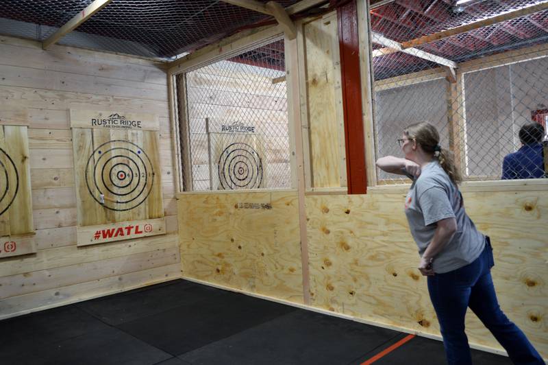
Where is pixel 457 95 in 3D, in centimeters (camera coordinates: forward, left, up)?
(484, -203, 96)

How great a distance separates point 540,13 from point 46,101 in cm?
443

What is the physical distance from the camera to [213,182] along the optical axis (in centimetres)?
469

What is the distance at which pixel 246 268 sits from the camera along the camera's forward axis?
152 inches

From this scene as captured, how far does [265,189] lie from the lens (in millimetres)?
3643

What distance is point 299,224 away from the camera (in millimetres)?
3357

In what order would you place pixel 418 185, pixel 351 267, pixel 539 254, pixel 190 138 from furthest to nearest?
pixel 190 138, pixel 351 267, pixel 539 254, pixel 418 185

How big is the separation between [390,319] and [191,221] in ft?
7.56

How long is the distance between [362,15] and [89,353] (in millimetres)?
2765

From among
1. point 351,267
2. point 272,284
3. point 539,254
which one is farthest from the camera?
point 272,284

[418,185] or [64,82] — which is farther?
[64,82]

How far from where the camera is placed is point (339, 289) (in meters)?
3.12

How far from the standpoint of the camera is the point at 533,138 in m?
2.68

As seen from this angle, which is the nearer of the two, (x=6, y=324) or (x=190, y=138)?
(x=6, y=324)

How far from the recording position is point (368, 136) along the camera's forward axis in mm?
2926

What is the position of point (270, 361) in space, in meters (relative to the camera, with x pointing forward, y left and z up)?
(2.46, 0.02, -1.01)

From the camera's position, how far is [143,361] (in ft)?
8.38

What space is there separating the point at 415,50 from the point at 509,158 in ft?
7.47

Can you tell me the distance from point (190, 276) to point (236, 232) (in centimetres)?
94

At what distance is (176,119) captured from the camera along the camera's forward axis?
4.59 metres

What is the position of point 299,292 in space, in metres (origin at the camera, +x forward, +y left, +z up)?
(3.42, -0.20, -0.86)

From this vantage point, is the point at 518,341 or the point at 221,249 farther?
the point at 221,249

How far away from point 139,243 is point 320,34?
2626 mm
